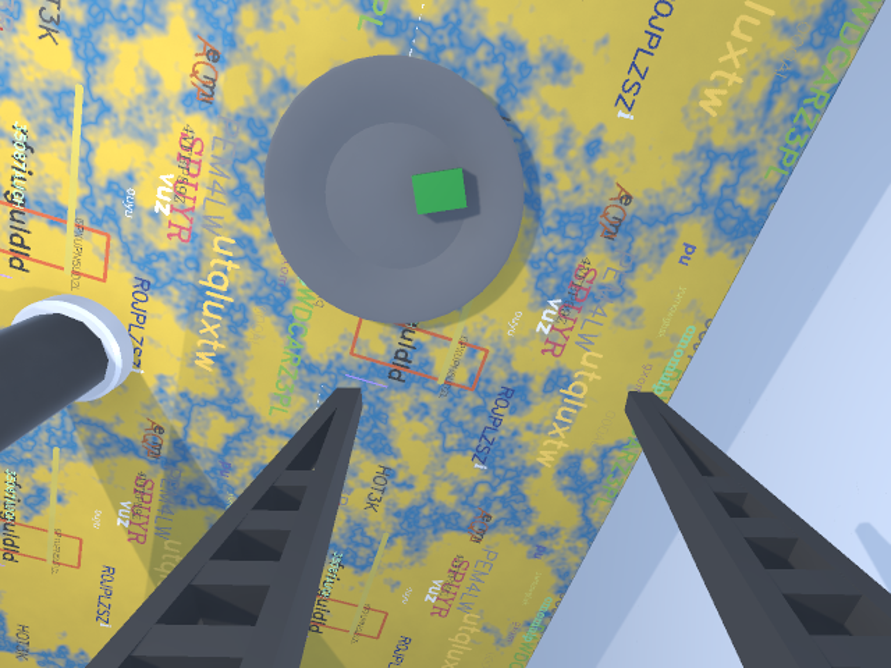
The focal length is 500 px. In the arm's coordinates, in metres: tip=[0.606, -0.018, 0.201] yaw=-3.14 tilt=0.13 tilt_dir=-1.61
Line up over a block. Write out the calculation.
Block: pixel (439, 191)
Where the gripper would land: (460, 219)
Gap right in the picture ≈ -0.016 m
Gap up in the picture ≈ 0.022 m
Picture right, in the arm's axes = (cos(yaw), sin(yaw)) = (cos(-3.14), sin(-3.14)) = (-1.000, -0.002)
Picture up, in the arm's axes = (-sin(yaw), cos(yaw)) = (0.002, -1.000)
Move = gap right × picture right + gap up × picture up = -0.016 × (-1.000, -0.002) + 0.022 × (0.002, -1.000) = (0.016, -0.022) m
Goal = tip + move = (0.606, -0.018) + (0.016, -0.022) = (0.622, -0.040) m
Distance to move = √(0.016² + (-0.022)²) = 0.027 m
Lined up before the move (within 0.02 m)? 0.027 ≥ 0.02, so no
